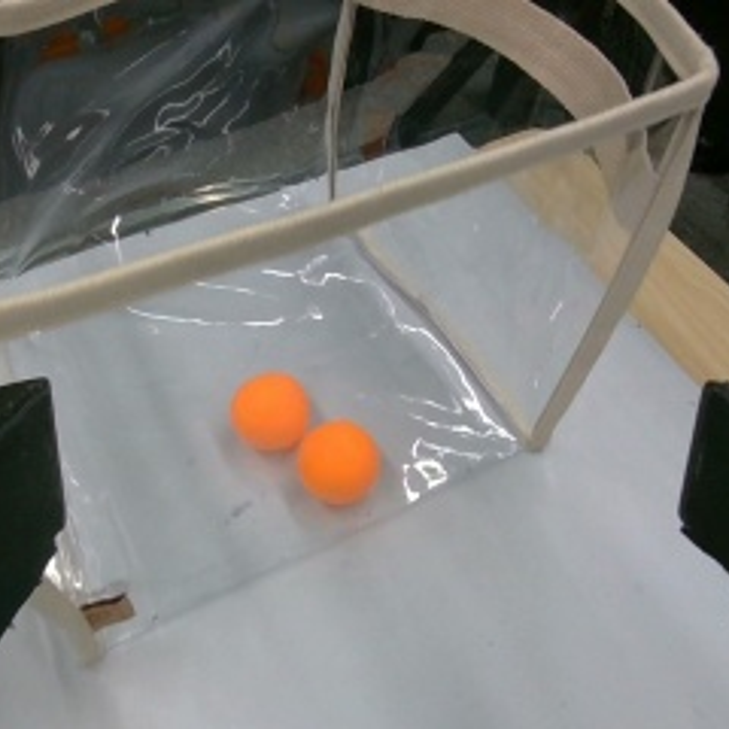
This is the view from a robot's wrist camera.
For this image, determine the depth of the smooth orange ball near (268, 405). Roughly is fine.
Estimated at 33 centimeters.
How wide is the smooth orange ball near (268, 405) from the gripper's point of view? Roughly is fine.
I'd estimate 4 centimeters.
